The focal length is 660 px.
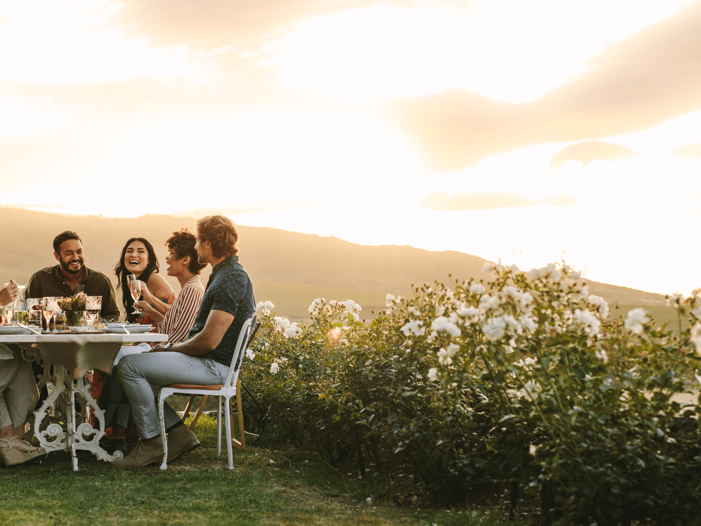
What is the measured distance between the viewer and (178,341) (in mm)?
4183

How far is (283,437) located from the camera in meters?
4.83

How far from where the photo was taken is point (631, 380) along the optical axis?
249 centimetres

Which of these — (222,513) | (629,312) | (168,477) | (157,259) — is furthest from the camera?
(157,259)

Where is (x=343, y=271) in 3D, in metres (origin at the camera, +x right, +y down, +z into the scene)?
(-0.49, 0.60, 45.85)

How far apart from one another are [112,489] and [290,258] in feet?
141

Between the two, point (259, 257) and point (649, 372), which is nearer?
point (649, 372)

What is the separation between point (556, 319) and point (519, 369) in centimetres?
35

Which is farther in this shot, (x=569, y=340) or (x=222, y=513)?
(x=222, y=513)

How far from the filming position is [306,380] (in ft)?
15.3

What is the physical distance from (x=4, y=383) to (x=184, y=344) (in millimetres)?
1132

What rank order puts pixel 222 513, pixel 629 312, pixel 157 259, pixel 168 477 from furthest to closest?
pixel 157 259 > pixel 168 477 > pixel 222 513 > pixel 629 312

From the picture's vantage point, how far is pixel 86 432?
12.8ft

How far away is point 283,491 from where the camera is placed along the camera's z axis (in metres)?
3.57

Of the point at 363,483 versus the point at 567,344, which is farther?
the point at 363,483

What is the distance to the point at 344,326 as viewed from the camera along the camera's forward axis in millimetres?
4664

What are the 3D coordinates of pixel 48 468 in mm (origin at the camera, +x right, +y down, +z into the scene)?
(-1815, 1233, 3886)

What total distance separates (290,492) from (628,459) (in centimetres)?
182

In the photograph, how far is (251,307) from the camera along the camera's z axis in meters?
4.06

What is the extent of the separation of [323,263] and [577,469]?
44.1 meters

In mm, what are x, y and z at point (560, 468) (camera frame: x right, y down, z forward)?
(763, 747, 2451)

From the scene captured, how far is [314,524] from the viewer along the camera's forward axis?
2.99 meters

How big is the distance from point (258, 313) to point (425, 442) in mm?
2957
